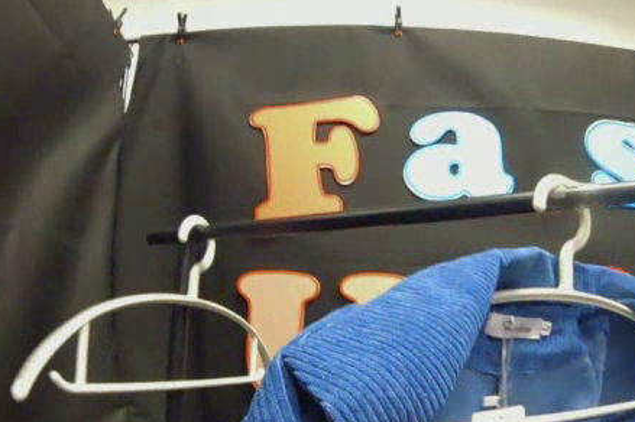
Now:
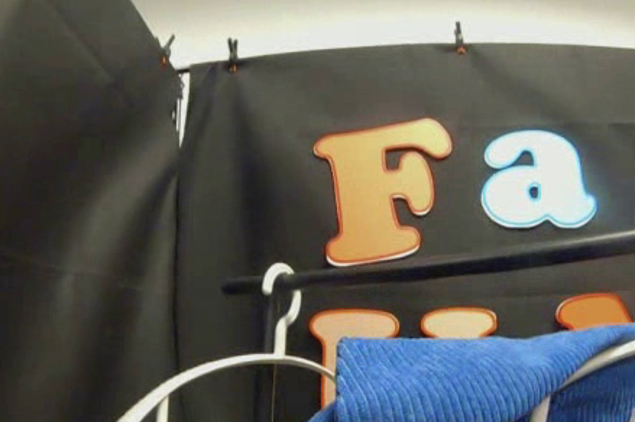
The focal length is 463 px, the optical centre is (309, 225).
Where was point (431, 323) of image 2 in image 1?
[349, 286]
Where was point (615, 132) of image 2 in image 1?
[540, 117]
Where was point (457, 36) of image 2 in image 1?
[397, 20]
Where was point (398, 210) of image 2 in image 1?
[324, 179]
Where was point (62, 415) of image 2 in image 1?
[4, 360]
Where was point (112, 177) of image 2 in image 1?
[58, 140]
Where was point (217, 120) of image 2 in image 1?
[161, 89]
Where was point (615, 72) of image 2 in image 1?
[549, 62]
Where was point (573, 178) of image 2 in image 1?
[494, 158]
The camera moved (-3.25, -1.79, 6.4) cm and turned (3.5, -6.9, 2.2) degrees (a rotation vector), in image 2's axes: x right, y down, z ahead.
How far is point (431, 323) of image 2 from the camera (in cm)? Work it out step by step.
Match in image 1: (349, 286)
Lens distortion: too large to triangulate
Depth by eye ≈ 78.8 cm
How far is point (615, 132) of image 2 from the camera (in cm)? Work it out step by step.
Match in image 1: (540, 117)
Lens distortion: too large to triangulate
Depth by eye ≈ 86.6 cm
